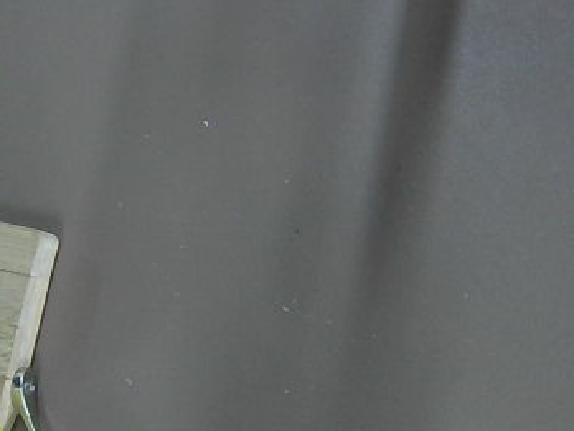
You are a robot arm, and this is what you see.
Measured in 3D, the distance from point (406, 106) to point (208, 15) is 9.8 cm.
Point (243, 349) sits 32.0 cm from the camera.
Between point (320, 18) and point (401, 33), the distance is 3.6 cm.
